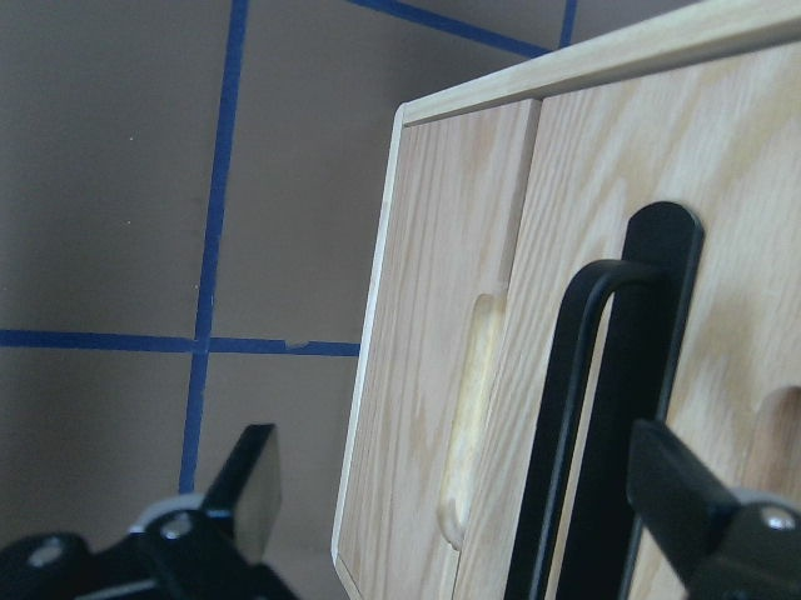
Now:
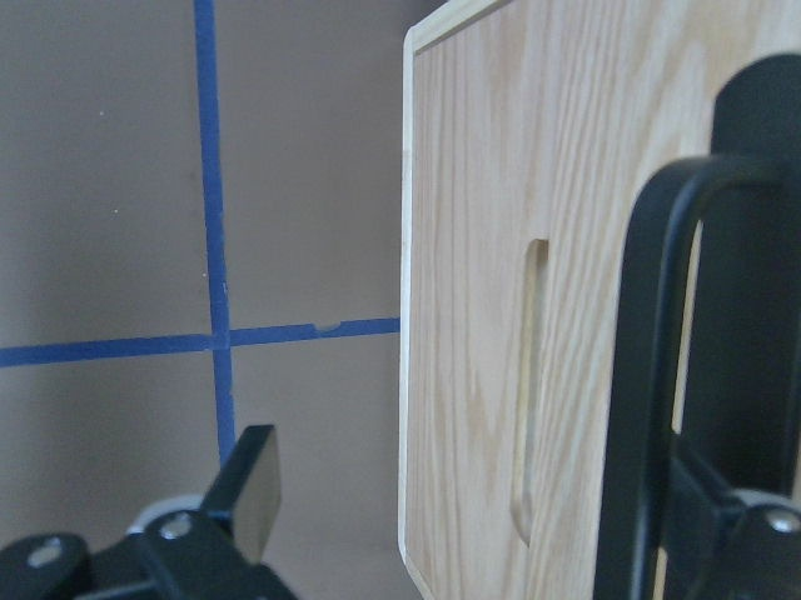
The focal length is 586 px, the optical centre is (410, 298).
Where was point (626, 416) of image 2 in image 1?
moved
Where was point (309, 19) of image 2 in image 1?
[318, 84]
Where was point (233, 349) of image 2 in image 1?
[211, 354]
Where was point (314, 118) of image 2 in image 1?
[311, 165]
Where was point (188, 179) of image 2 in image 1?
[195, 202]
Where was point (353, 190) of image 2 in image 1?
[335, 230]
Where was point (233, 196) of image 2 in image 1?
[231, 222]
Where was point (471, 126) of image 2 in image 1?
[443, 196]
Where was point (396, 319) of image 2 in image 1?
[357, 344]
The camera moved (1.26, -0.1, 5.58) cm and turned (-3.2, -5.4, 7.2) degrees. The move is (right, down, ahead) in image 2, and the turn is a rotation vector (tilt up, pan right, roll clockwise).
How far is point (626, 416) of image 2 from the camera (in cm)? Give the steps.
In image 1: it moved, so can't triangulate
Depth ≈ 13.3 cm
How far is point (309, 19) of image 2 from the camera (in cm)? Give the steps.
In image 1: (318, 84)
Lens distortion: small
Corrected for the turn = (318, 84) rotated by (3.2, 5.4, -7.2) degrees = (344, 59)
Disparity in y = 59 - 19 = 40 px
Pixels from centre = 59 - 298 = -239 px
Depth = (focal length · move down - pixels from centre · move ahead) / disparity = (586 · (-0.1) - (-239) · 5.58) / 40 = (-58.6 - (-1333.62)) / 40 = 1275.02 / 40 = 31.9 cm
